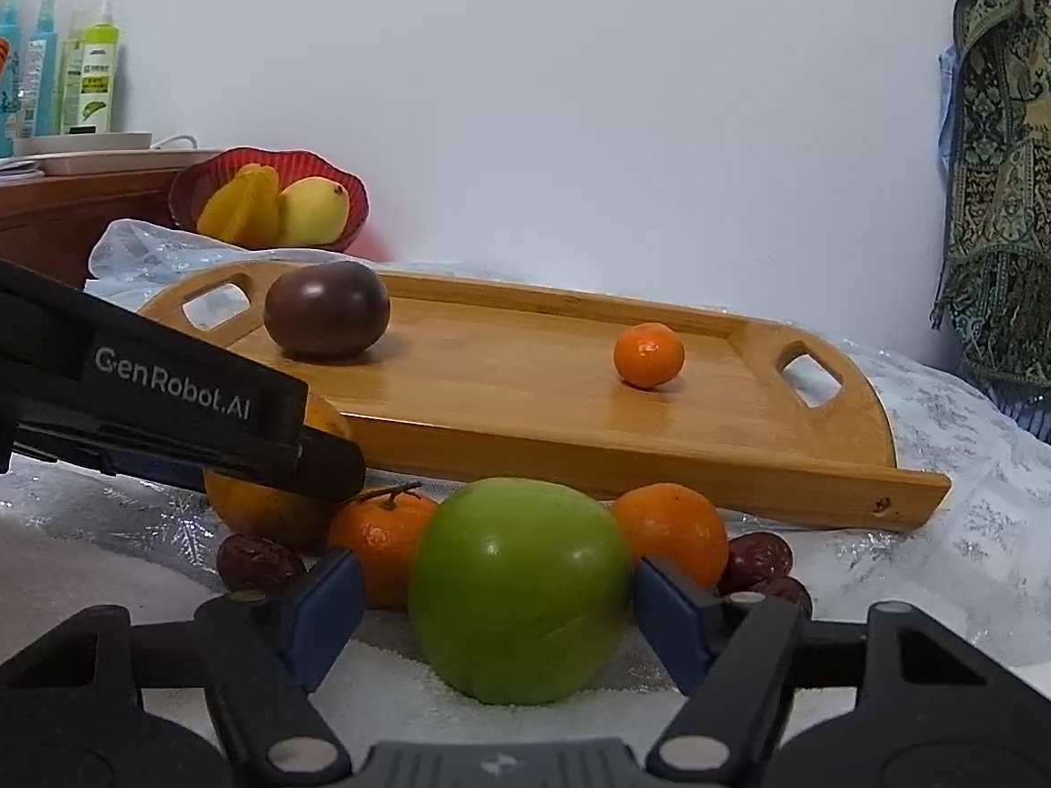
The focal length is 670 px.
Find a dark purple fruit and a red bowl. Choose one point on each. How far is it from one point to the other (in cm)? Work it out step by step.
Dark purple fruit: pixel (321, 312), depth ≈ 32.0 cm
Red bowl: pixel (196, 182), depth ≈ 66.2 cm
Gap across the image ≈ 32.1 cm
Depth gap = 66.2 − 32.0 = 34.2 cm
Straight-line distance = √(gap across the image² + depth gap²) = √(32.1² + 34.2²) = 46.9 cm
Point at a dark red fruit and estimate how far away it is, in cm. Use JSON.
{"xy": [761, 556], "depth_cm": 19.8}
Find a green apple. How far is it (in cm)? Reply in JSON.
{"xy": [521, 568], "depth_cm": 12.9}
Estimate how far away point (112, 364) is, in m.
0.100
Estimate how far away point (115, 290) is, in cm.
46.6
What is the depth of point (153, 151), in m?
0.629
